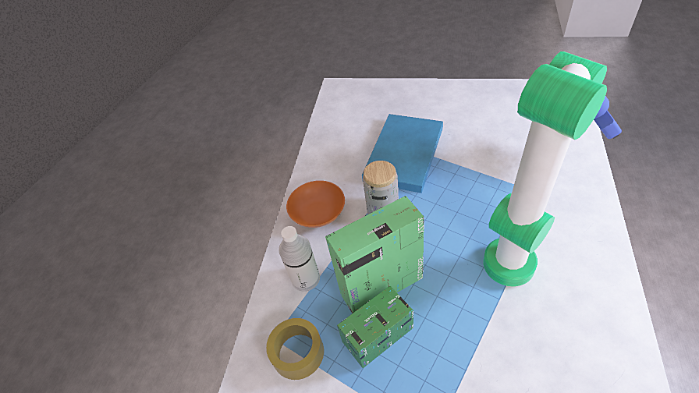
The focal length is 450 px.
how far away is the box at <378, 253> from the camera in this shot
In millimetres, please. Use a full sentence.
Judging by eye, the box at <378, 253> is 827 mm from the camera.
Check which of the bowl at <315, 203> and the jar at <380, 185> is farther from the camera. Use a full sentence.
Comparing the bowl at <315, 203> with the jar at <380, 185>, the object at greater depth is the bowl.
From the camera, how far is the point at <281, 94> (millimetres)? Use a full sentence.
Seen from the camera, the point at <281, 94> lies at a depth of 2890 mm.
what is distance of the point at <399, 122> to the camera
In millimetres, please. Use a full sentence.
The point at <399, 122> lies at roughly 1288 mm from the camera.
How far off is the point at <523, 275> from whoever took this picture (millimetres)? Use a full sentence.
The point at <523, 275> sits 928 mm from the camera.
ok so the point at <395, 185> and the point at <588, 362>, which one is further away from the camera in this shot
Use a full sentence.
Given the point at <395, 185> and the point at <588, 362>, the farther one from the lens is the point at <395, 185>.
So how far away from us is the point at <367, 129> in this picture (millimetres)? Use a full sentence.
Judging by eye, the point at <367, 129> is 1327 mm from the camera.
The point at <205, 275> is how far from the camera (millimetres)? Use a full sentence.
The z-distance from the camera to the point at <205, 275> is 2060 mm.
